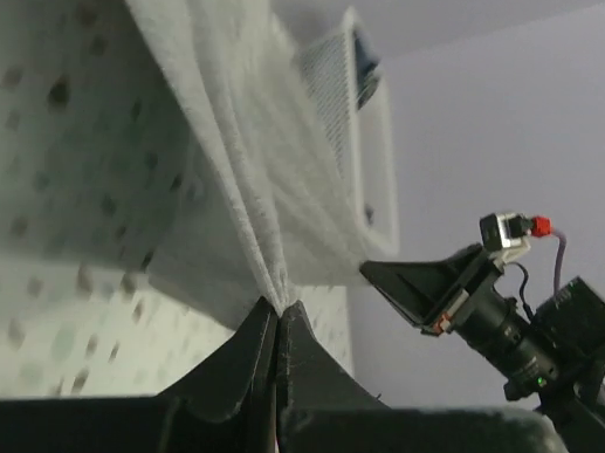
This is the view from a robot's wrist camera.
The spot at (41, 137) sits 259 mm from the camera.
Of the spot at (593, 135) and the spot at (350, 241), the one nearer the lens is the spot at (350, 241).
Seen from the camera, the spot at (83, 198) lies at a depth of 282 mm.
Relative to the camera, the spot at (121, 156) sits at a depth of 309 mm.
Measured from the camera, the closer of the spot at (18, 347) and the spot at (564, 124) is the spot at (18, 347).
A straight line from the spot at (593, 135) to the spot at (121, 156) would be 781 mm long.
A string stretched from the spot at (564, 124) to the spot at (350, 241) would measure 598 mm.
